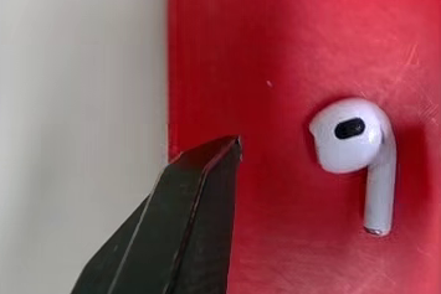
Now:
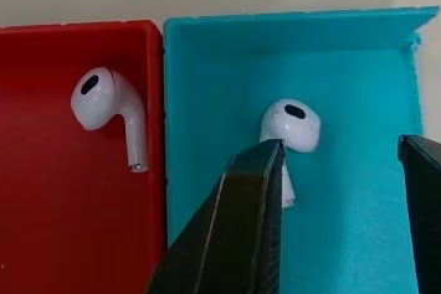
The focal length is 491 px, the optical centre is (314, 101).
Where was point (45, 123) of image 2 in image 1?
out of view
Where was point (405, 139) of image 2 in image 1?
on the gripper
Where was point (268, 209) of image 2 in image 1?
on the gripper
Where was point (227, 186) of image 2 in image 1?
on the gripper
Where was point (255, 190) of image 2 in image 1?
on the gripper
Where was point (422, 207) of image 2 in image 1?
on the gripper
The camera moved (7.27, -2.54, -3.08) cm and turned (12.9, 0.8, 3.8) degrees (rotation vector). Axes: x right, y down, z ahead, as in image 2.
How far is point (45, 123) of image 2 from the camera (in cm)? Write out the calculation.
Same point in image 1: out of view, so can't triangulate
Estimated depth ≈ 15.7 cm
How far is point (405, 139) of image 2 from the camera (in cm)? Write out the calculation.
Same point in image 1: it moves with the camera, so can't triangulate
Estimated depth ≈ 9.6 cm
